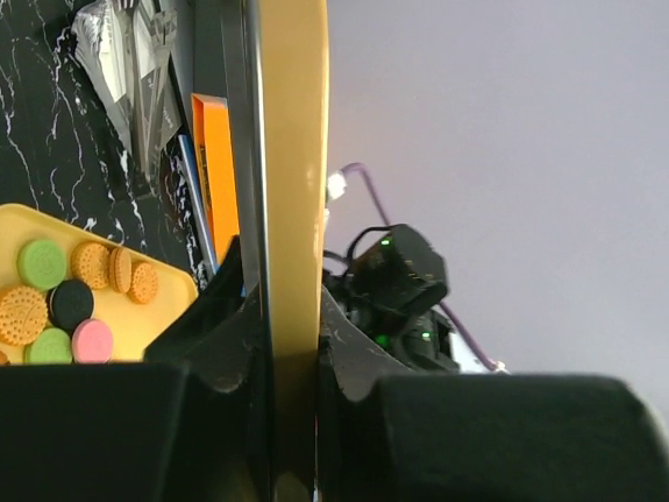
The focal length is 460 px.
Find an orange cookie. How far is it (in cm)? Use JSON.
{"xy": [16, 315], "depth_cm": 35.5}
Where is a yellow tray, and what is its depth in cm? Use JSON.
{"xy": [9, 225], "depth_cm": 37.2}
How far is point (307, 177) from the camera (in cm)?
7.3
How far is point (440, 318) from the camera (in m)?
0.45
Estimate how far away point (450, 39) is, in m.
0.83
